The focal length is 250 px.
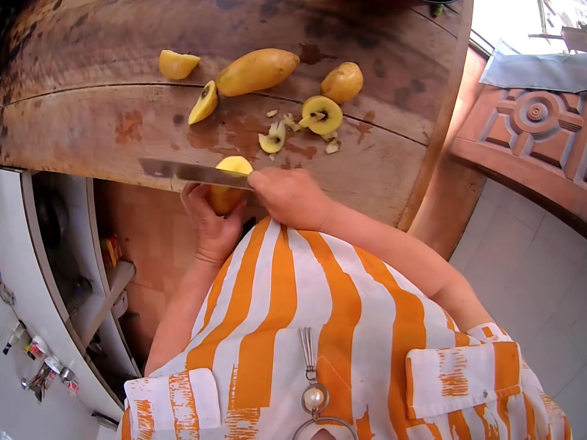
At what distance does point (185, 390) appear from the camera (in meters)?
0.12

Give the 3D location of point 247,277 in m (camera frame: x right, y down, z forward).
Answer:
(-0.046, 0.057, 0.238)

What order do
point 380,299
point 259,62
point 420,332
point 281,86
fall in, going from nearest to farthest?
point 420,332
point 380,299
point 259,62
point 281,86

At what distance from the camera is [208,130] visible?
374 mm

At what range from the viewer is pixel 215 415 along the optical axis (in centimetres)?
10.2

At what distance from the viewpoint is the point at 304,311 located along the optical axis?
175mm

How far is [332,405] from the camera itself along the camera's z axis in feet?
0.36

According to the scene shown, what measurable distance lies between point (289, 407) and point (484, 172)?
1.11m

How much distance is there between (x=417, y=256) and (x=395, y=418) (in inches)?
8.57

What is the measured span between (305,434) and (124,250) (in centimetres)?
156.1

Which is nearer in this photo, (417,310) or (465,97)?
(417,310)

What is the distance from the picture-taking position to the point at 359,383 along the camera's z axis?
11.8 centimetres

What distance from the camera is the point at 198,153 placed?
0.39m

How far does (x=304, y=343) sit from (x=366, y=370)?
4.3 cm

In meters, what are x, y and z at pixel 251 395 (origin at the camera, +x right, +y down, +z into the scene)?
(-0.025, 0.103, 0.117)

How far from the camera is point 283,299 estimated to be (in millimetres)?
195

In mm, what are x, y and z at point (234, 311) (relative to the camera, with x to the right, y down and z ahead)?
(-50, 76, 194)

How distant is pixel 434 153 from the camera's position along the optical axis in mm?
402

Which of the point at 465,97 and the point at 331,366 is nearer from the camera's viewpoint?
the point at 331,366

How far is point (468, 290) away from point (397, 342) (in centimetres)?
19.3

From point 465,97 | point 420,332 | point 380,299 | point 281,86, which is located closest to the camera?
point 420,332

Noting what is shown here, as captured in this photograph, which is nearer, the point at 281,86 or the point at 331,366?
the point at 331,366

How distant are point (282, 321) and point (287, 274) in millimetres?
66
